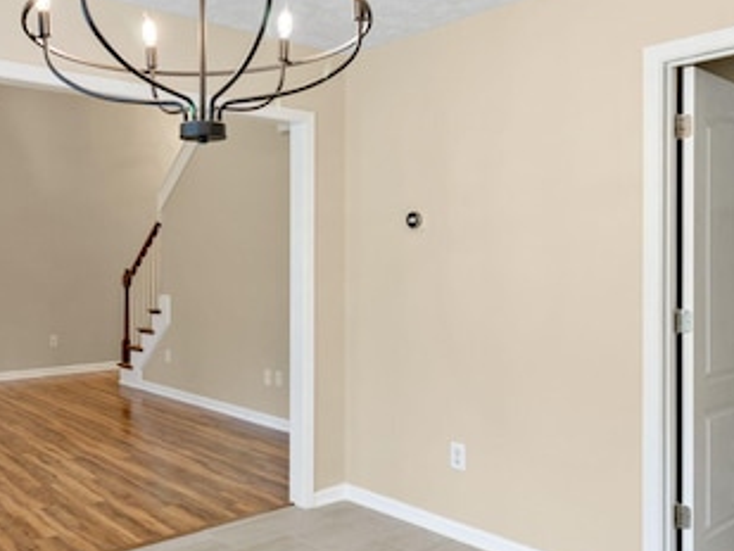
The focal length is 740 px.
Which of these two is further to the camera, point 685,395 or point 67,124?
point 67,124

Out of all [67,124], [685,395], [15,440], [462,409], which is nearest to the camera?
[685,395]

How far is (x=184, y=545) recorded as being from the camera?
3.44 meters

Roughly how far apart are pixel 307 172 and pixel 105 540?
84.0 inches

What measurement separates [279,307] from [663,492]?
10.6 ft

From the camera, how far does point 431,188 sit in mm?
3782

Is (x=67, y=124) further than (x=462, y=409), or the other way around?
(x=67, y=124)

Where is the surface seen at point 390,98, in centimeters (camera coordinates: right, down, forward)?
(11, -94, 394)

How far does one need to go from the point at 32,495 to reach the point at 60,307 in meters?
4.14

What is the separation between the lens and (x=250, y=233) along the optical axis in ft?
19.4

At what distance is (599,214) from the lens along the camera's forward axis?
3195 millimetres

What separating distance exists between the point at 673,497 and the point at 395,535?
1.28m

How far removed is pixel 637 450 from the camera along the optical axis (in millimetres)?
3106

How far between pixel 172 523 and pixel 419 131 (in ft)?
7.77

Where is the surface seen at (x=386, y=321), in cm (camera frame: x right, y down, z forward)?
(8, 24, 401)

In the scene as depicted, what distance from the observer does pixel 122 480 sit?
433 centimetres

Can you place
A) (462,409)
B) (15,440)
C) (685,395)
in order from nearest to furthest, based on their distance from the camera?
1. (685,395)
2. (462,409)
3. (15,440)

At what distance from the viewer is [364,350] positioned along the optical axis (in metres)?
4.12

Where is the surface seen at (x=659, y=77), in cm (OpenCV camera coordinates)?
(109, -76, 301)

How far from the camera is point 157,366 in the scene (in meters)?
6.95

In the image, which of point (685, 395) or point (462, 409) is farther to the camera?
point (462, 409)

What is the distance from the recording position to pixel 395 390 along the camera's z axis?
13.0ft

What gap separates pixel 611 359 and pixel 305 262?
5.27ft
